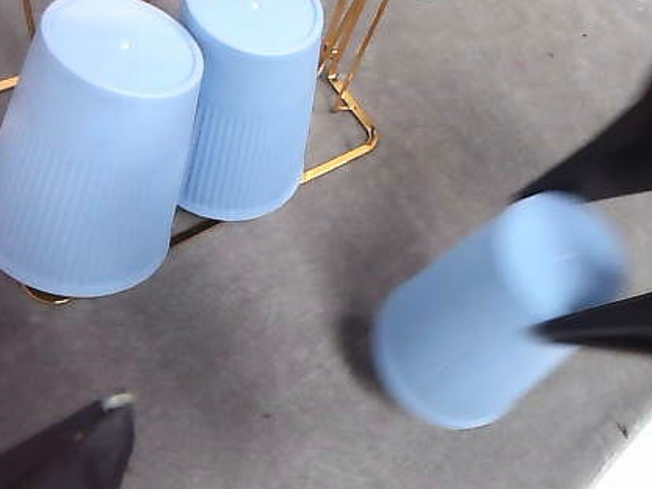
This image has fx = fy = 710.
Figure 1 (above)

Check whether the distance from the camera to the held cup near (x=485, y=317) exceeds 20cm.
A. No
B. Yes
B.
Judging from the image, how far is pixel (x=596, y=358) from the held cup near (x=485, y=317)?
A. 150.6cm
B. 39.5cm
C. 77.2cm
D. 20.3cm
D.
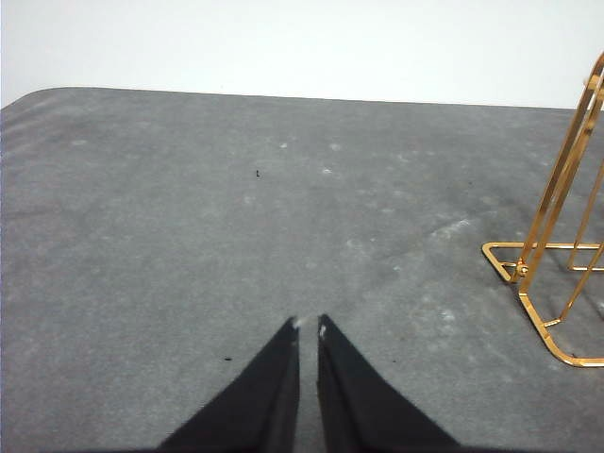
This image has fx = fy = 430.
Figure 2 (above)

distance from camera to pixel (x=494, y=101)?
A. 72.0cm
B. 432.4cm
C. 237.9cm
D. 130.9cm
A.
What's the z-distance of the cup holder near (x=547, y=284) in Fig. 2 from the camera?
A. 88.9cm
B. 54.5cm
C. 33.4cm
C.
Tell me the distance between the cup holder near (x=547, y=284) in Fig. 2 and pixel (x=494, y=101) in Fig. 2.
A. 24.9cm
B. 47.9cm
B.
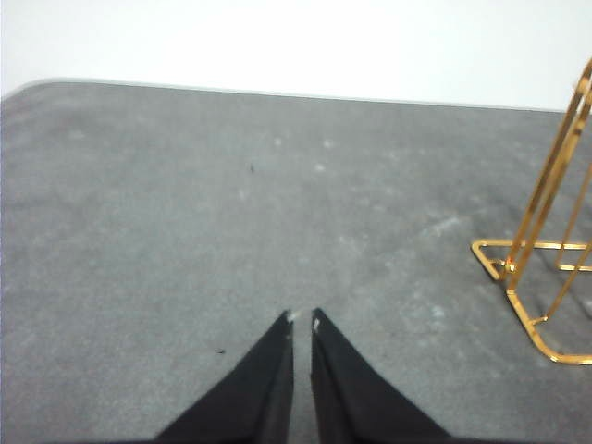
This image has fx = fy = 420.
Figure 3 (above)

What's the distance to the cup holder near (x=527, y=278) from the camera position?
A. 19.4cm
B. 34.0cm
B.
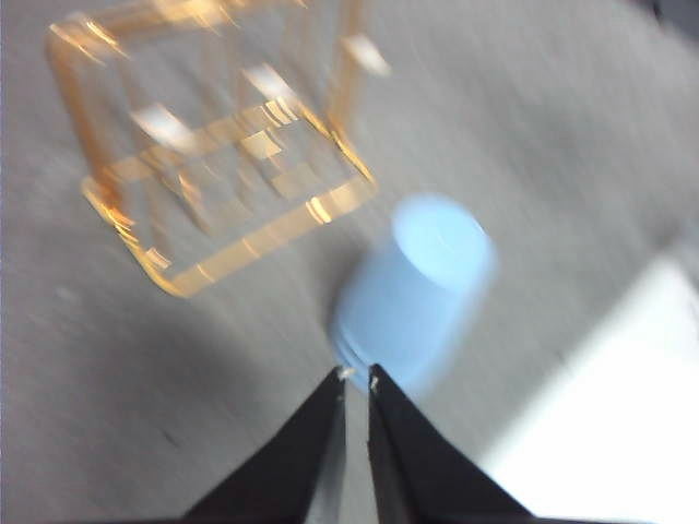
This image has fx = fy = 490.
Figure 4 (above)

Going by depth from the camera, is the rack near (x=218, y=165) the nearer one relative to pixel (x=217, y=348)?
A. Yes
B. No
B.
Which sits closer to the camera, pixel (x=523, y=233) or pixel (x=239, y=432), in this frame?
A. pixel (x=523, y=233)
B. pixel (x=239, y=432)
B.
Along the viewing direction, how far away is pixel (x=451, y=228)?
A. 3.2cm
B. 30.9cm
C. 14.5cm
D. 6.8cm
B.
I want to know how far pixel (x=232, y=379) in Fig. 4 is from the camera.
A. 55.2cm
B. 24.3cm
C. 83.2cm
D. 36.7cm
D.
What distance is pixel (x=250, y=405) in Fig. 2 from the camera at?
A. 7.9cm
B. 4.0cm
A.
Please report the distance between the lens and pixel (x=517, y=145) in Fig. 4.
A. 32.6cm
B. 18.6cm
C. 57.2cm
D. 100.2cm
C.
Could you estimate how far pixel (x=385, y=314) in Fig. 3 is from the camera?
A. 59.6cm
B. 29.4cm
B.
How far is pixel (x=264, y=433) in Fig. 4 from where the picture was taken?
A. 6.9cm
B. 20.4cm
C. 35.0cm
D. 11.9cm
C.
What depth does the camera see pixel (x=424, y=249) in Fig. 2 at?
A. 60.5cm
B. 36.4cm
B.
